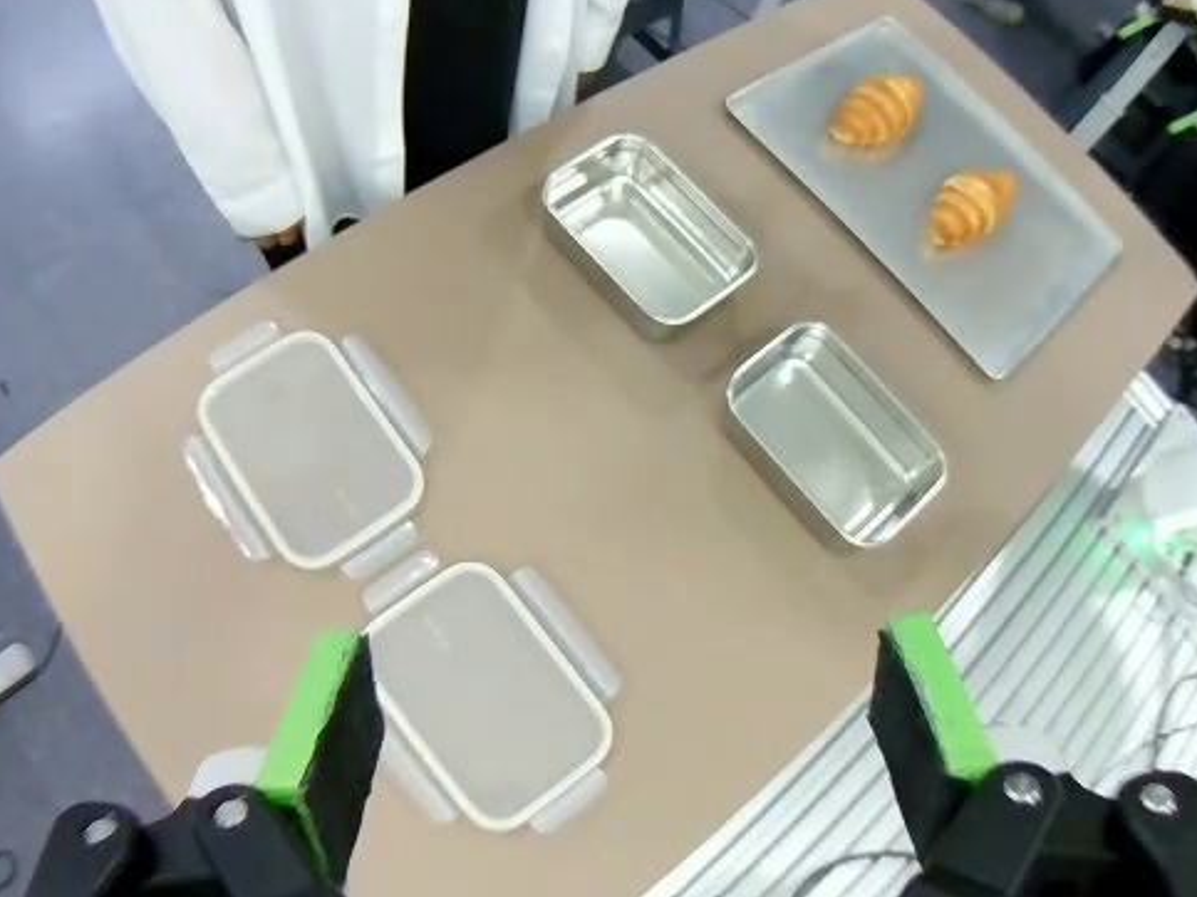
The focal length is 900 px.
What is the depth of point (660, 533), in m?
0.72
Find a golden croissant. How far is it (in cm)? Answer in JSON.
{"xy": [878, 112], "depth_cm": 91.2}
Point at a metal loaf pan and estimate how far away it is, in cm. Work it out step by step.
Location: (630, 216)
Edges: (573, 158), (714, 305)
Size in pixels = sqrt((714 - 573)**2 + (305 - 158)**2) = 204 px
Actual size ~ 18.6 cm
Distance from the camera = focal length * actual size / size in pixels = 900 * 18.6 / 204 = 82.1 cm
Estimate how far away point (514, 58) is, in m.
0.80
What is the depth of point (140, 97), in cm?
181.6
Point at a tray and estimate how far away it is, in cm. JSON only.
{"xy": [999, 296], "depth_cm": 89.1}
